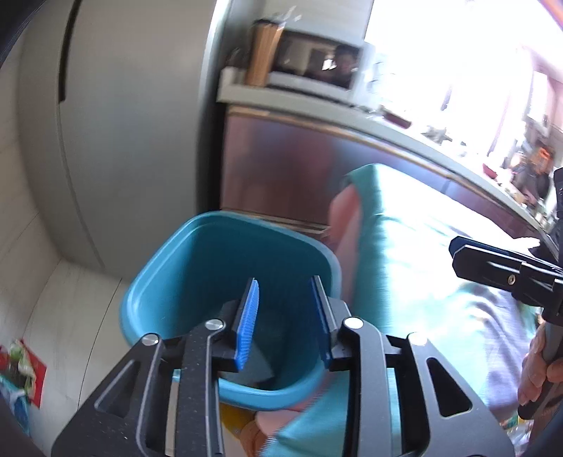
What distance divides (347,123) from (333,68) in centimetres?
24.6

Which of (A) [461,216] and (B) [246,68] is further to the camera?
(B) [246,68]

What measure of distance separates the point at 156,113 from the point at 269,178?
0.35 meters

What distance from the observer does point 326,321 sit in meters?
0.08

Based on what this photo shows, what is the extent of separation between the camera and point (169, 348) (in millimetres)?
67

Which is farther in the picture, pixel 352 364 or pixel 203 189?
pixel 203 189

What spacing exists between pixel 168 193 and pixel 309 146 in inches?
15.18

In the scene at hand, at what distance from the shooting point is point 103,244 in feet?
2.03

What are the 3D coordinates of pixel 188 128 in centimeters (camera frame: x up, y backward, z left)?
(21.6, -40.2, 20.6)

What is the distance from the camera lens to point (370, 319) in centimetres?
14.4

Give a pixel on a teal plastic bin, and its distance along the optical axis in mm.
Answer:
[211,252], 276 mm

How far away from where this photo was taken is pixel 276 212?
66.1 centimetres

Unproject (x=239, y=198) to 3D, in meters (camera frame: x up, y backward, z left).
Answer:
(0.087, -0.630, 0.130)

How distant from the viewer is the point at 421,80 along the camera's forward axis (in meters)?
0.89

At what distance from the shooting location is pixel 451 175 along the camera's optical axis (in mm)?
556

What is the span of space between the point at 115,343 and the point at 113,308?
0.17 metres

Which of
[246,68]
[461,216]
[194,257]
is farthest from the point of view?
[246,68]

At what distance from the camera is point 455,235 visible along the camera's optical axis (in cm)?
25.8
